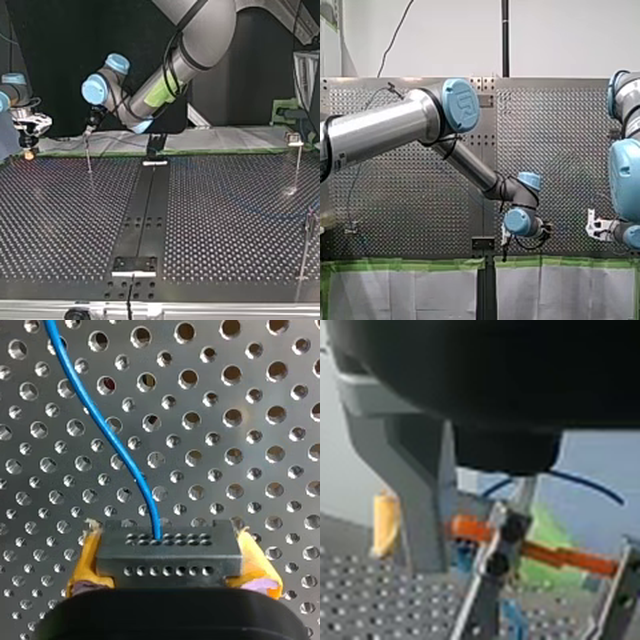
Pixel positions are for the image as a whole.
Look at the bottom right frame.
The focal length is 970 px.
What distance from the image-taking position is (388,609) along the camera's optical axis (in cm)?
53.5

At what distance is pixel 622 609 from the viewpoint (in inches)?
7.03

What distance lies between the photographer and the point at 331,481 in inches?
44.62

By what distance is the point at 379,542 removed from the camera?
16.08 inches

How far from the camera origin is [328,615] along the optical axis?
0.51m

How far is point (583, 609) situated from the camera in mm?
627

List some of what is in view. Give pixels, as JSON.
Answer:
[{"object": "small orange bar", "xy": [567, 558]}]

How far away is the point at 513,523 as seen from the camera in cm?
17.1

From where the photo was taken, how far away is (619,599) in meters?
0.18

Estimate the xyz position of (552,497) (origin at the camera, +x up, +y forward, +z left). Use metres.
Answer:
(-0.015, 0.838, -0.062)
